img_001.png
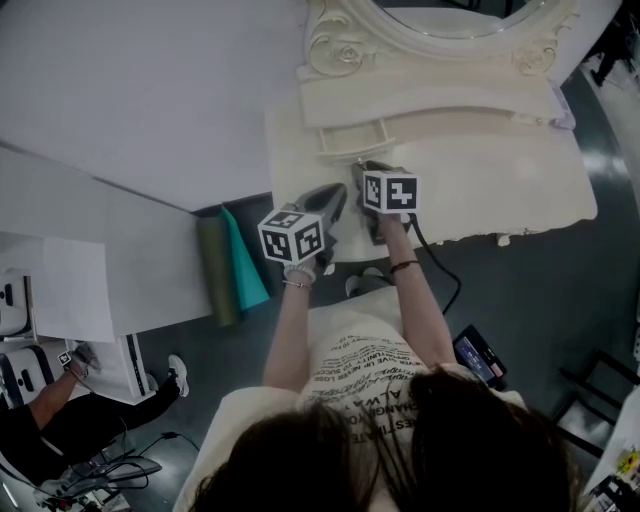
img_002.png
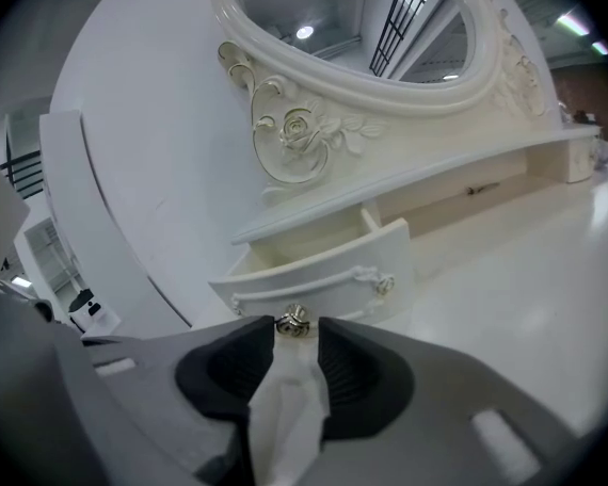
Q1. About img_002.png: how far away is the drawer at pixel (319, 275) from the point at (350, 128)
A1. 232 millimeters

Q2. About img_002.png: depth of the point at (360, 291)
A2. 107 millimeters

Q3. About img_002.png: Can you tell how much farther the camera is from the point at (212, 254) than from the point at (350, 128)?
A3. 223 millimeters

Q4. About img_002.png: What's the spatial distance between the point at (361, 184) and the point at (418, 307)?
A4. 125 millimeters

